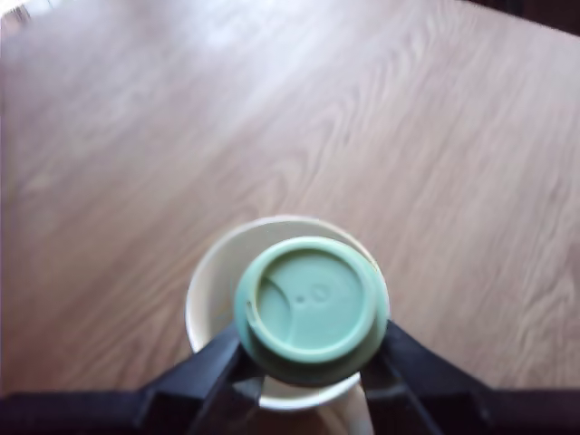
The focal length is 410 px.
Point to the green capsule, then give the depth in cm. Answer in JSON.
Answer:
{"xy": [310, 310], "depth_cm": 9.1}

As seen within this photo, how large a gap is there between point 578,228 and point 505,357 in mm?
111

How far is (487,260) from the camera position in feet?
0.867

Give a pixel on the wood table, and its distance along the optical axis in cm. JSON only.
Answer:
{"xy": [408, 136], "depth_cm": 32.3}

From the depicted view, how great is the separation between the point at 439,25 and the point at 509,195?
0.203 m

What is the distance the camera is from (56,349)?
0.238m

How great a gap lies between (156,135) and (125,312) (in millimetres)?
146

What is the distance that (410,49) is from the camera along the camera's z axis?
383mm

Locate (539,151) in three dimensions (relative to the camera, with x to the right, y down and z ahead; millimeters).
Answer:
(189, -50, 313)

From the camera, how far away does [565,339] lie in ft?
0.777

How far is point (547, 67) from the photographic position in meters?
0.366

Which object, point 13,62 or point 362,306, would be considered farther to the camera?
point 13,62

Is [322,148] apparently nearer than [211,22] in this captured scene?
Yes

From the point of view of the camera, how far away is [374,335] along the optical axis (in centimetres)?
9.2

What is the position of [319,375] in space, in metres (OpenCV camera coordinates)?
(0.006, 0.033, 0.087)

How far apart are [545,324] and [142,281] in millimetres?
243

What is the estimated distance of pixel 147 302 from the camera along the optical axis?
0.252 meters

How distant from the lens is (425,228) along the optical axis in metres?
0.278

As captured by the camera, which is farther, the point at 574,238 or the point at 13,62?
the point at 13,62
